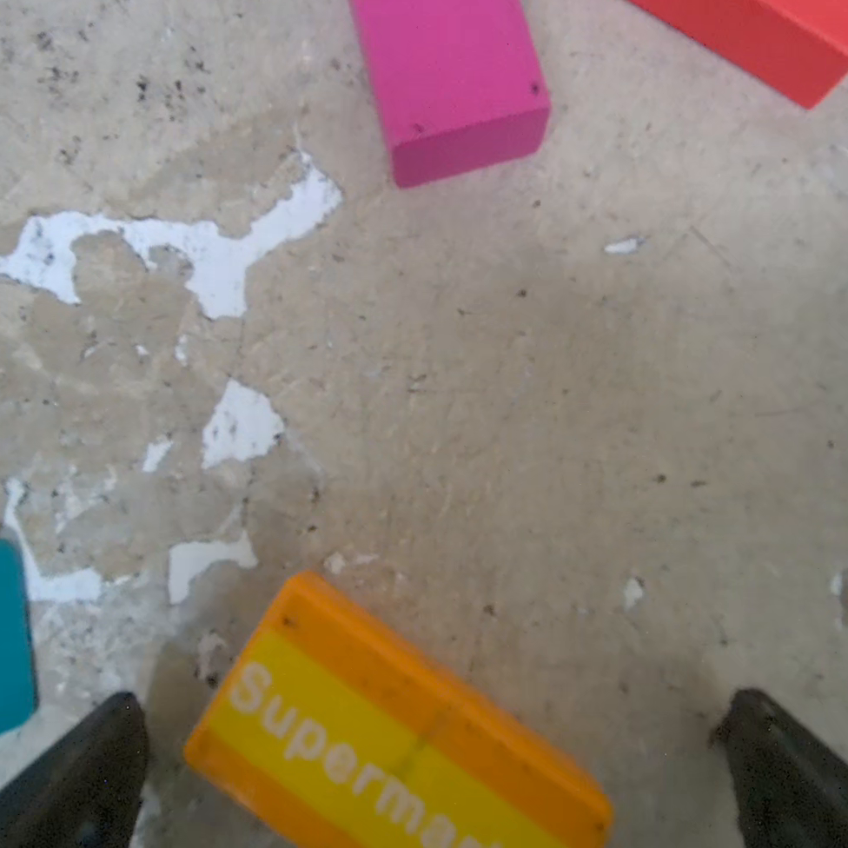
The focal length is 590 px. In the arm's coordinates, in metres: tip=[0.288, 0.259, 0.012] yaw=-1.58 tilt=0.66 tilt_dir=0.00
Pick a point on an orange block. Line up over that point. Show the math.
Orange block: at (381, 765)
Where the gripper would land: (428, 730)
Gap right in the picture ≈ -0.006 m
Gap up in the picture ≈ -0.001 m
Picture right, in the arm's axes = (cos(yaw), sin(yaw)) = (cos(-1.58), sin(-1.58)) = (-0.009, -1.000)
Picture up, in the arm's axes = (-sin(yaw), cos(yaw)) = (1.000, -0.009)
Move = gap right * picture right + gap up * picture up = -0.006 * (-0.009, -1.000) + (-0.001) * (1.000, -0.009) = (-0.001, 0.006) m
Goal = tip + move = (0.288, 0.259) + (-0.001, 0.006) = (0.287, 0.265) m
Length of the move = sqrt((-0.001)^2 + 0.006^2) = 0.006 m
Lined up before moving (within 0.02 m)? 0.006 < 0.02, so yes
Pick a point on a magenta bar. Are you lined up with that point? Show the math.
Magenta bar: at (463, 99)
Where the gripper would land: (428, 730)
Gap right in the picture ≈ 0.007 m
Gap up in the picture ≈ 0.098 m
Picture right, in the arm's axes = (cos(yaw), sin(yaw)) = (cos(-1.58), sin(-1.58)) = (-0.009, -1.000)
Picture up, in the arm's axes = (-sin(yaw), cos(yaw)) = (1.000, -0.009)
Move = gap right * picture right + gap up * picture up = 0.007 * (-0.009, -1.000) + 0.098 * (1.000, -0.009) = (0.098, -0.008) m
Goal = tip + move = (0.288, 0.259) + (0.098, -0.008) = (0.386, 0.251) m
Length of the move = sqrt(0.098^2 + (-0.008)^2) = 0.098 m
Lined up (within 0.02 m)? 0.098 >= 0.02, so no
